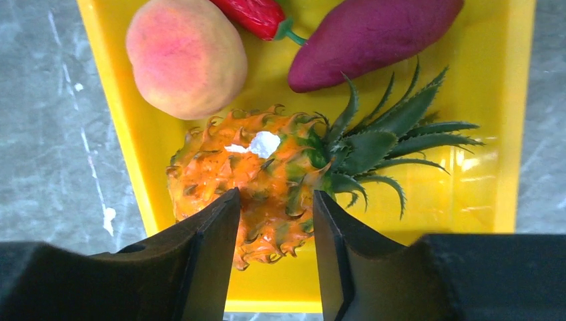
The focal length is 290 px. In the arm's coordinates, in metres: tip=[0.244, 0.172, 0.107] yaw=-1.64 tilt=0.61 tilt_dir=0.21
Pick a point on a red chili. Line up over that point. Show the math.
Red chili: at (258, 15)
Going straight down, the gripper lands at: (277, 195)
Error right in the picture ≈ -0.027 m
Error up in the picture ≈ 0.097 m
Picture right, in the arm's axes = (cos(yaw), sin(yaw)) = (cos(-1.64), sin(-1.64)) = (-0.069, -0.998)
Picture up, in the arm's axes = (-sin(yaw), cos(yaw)) = (0.998, -0.069)
Move = error right * picture right + error up * picture up = -0.027 * (-0.069, -0.998) + 0.097 * (0.998, -0.069) = (0.099, 0.020) m
New position = tip + move = (0.244, 0.172) + (0.099, 0.020) = (0.343, 0.192) m
Length of the move = sqrt(0.099^2 + 0.020^2) = 0.101 m
Lined up before the move (within 0.02 m)? 0.101 >= 0.02, so no
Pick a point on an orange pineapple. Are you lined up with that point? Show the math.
Orange pineapple: at (262, 153)
Going straight down, the gripper lands at: (277, 195)
Error right in the picture ≈ -0.009 m
Error up in the picture ≈ 0.021 m
Picture right, in the arm's axes = (cos(yaw), sin(yaw)) = (cos(-1.64), sin(-1.64)) = (-0.069, -0.998)
Picture up, in the arm's axes = (-sin(yaw), cos(yaw)) = (0.998, -0.069)
Move = error right * picture right + error up * picture up = -0.009 * (-0.069, -0.998) + 0.021 * (0.998, -0.069) = (0.022, 0.008) m
New position = tip + move = (0.244, 0.172) + (0.022, 0.008) = (0.266, 0.180) m
Length of the move = sqrt(0.022^2 + 0.008^2) = 0.023 m
Lined up (within 0.02 m)? 0.023 >= 0.02, so no
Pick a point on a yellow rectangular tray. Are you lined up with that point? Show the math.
Yellow rectangular tray: at (460, 202)
Going straight down, the gripper lands at: (277, 195)
Error right in the picture ≈ 0.123 m
Error up in the picture ≈ -0.033 m
Picture right, in the arm's axes = (cos(yaw), sin(yaw)) = (cos(-1.64), sin(-1.64)) = (-0.069, -0.998)
Picture up, in the arm's axes = (-sin(yaw), cos(yaw)) = (0.998, -0.069)
Move = error right * picture right + error up * picture up = 0.123 * (-0.069, -0.998) + (-0.033) * (0.998, -0.069) = (-0.041, -0.120) m
New position = tip + move = (0.244, 0.172) + (-0.041, -0.120) = (0.203, 0.052) m
Length of the move = sqrt((-0.041)^2 + (-0.120)^2) = 0.127 m
Lined up (within 0.02 m)? 0.127 >= 0.02, so no
